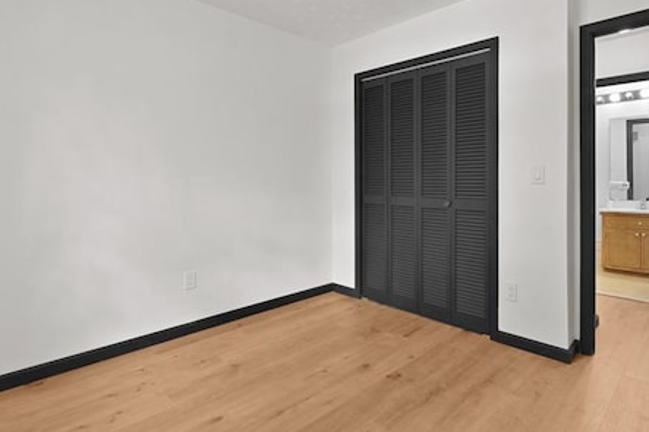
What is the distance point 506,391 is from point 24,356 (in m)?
2.77

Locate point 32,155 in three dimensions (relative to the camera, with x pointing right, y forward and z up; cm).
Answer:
(-172, 238, 36)

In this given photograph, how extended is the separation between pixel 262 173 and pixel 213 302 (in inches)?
45.6

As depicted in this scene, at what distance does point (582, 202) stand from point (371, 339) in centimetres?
177

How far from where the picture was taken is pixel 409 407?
83.2 inches

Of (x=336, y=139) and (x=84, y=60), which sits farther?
(x=336, y=139)

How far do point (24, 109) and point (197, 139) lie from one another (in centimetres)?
107

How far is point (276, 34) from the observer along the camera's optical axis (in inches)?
139

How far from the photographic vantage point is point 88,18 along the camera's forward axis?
2.52m

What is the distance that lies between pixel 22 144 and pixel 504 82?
123 inches

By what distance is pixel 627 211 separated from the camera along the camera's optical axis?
4.53 m

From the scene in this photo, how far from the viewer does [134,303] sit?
112 inches

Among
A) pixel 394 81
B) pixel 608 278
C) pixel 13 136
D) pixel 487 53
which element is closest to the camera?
pixel 13 136

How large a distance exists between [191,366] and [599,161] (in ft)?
21.4

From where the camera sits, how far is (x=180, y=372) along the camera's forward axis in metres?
2.58

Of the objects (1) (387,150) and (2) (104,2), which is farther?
(1) (387,150)

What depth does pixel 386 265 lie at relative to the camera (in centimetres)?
376

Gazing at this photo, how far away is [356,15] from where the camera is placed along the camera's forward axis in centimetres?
323

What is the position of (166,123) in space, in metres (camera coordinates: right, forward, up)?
(-1.16, 2.90, 0.69)

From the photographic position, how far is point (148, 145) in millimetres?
2832

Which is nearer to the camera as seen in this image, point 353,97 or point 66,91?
point 66,91

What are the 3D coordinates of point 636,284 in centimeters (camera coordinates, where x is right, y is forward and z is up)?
(345, 426, -75)

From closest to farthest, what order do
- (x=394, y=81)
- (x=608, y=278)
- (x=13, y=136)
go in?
(x=13, y=136), (x=394, y=81), (x=608, y=278)
